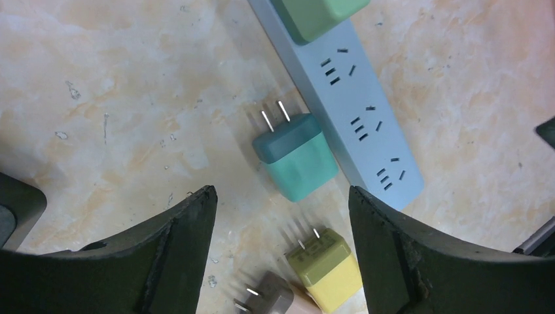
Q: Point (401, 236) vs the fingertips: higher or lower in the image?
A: In the image, point (401, 236) appears lower than the fingertips.
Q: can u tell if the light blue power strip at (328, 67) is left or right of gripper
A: The answer is right.
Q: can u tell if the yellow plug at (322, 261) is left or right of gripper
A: The answer is right.
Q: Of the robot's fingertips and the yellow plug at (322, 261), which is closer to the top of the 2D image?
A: The robot's fingertips are closer to the top edge than the yellow plug at (322, 261).
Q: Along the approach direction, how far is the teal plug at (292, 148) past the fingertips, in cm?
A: Roughly 3.4 centimeters.
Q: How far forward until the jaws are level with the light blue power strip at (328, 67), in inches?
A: 2.9 inches from the fingertips.
